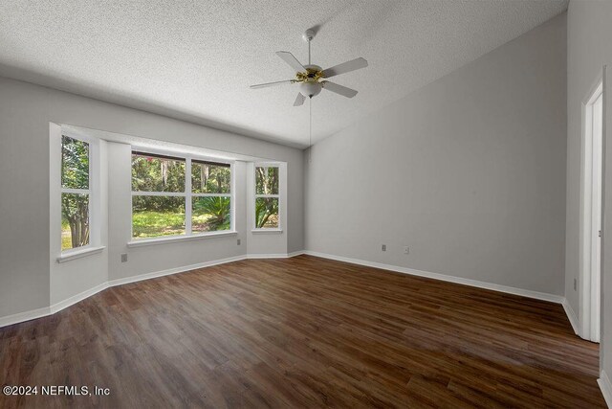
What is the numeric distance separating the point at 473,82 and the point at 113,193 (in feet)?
18.4

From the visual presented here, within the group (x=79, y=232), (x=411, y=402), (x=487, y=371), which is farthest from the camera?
(x=79, y=232)

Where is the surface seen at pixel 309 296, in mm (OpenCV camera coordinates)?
(44, 1212, 3238)

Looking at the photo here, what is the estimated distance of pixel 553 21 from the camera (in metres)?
2.99

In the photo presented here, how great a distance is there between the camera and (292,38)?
2625 millimetres

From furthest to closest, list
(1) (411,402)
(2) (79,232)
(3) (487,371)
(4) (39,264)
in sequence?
(2) (79,232), (4) (39,264), (3) (487,371), (1) (411,402)

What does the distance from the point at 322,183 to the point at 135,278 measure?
3.92m

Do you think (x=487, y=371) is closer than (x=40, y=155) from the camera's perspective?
Yes

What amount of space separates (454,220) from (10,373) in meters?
4.98

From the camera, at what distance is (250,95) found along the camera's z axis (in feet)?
11.4

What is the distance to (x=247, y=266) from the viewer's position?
4742mm

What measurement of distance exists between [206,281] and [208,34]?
328cm

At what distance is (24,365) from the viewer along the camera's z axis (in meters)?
1.86

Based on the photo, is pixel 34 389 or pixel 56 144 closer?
pixel 34 389

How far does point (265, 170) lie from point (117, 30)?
142 inches

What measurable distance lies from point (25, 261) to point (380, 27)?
455cm

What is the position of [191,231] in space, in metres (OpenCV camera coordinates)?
(-2.20, 0.51, 4.71)

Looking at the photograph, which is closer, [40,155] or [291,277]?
[40,155]

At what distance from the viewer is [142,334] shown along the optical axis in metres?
2.29

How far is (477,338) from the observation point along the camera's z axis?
2221 mm

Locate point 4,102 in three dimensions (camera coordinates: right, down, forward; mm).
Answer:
(-3036, -1030, 2469)

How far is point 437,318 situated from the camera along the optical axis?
8.54 ft

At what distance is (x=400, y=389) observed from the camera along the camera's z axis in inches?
63.2
